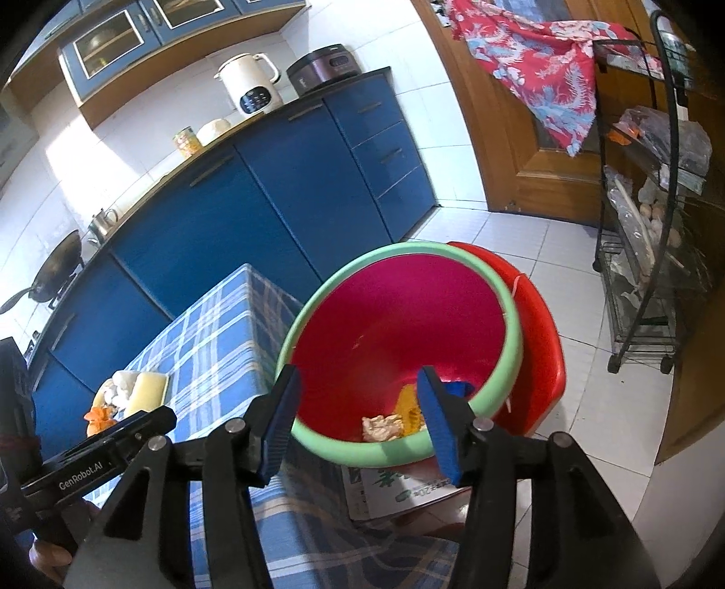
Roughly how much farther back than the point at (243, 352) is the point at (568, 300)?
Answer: Behind the point at (243, 352), at a greater camera distance, sits the point at (568, 300), by 414 mm.
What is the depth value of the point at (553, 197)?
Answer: The point at (553, 197) sits 883 mm from the camera.
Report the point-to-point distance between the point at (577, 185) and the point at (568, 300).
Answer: Measured in 3D, the distance from the point at (577, 185) to the point at (568, 300) is 473 mm.
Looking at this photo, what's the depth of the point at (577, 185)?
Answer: The point at (577, 185) has a depth from the camera of 755 mm.
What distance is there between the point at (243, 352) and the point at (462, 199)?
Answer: The distance of the point at (243, 352) from the point at (462, 199) is about 1286 mm.
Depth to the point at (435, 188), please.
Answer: The depth of the point at (435, 188) is 1318 mm.
